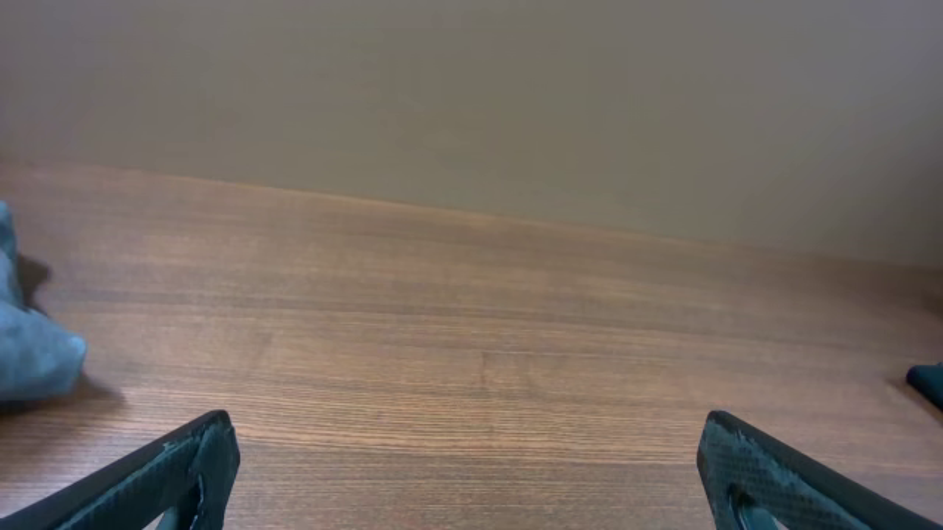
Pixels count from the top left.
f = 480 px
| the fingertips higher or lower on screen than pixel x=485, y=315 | lower |
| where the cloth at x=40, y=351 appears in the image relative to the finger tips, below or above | above |
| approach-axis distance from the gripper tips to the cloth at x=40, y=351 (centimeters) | 13.0 |
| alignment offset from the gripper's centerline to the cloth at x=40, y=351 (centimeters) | left: 22.5; down: 7.6 |
